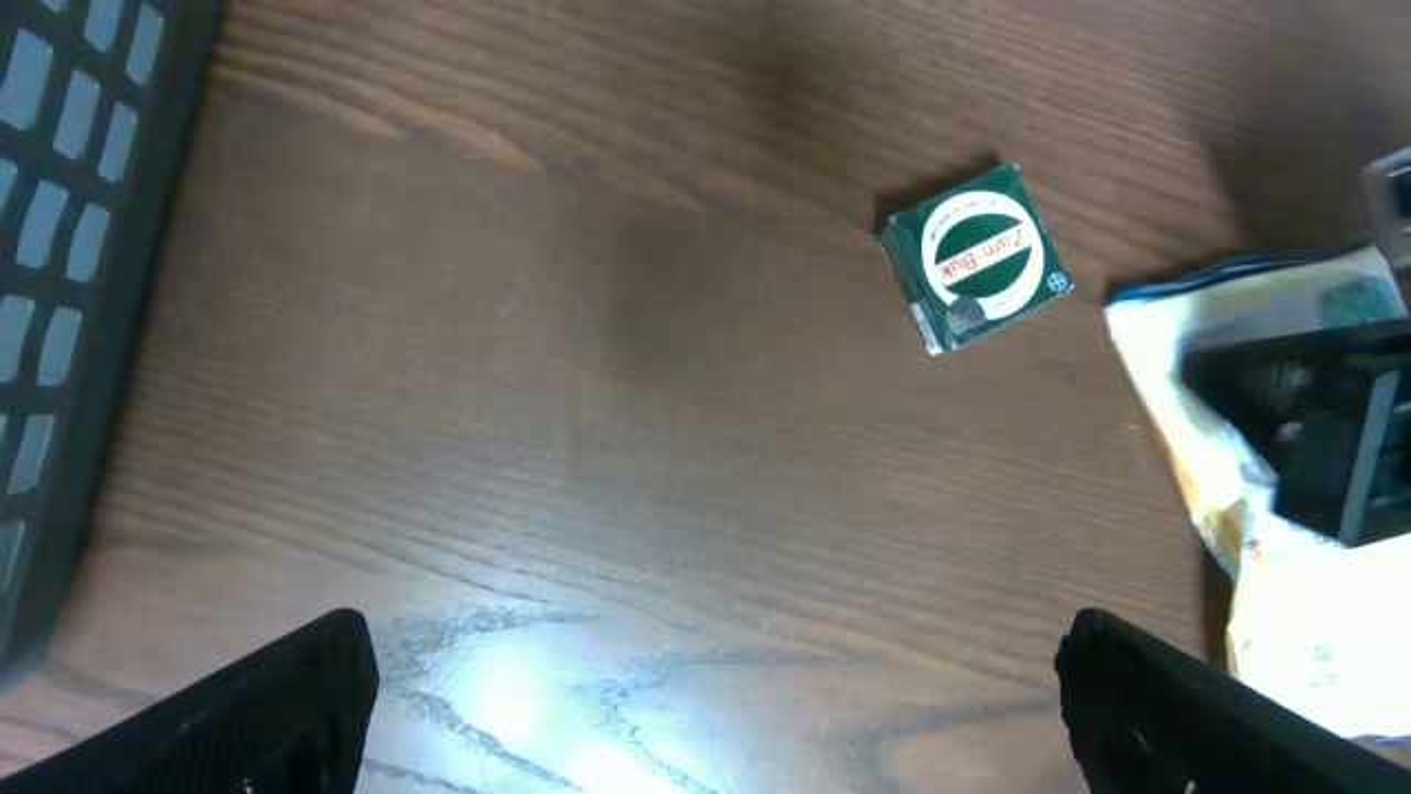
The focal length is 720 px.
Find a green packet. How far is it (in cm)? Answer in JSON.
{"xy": [966, 245], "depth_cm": 30.6}
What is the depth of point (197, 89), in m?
0.294
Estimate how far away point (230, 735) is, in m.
0.071
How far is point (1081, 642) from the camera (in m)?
0.090
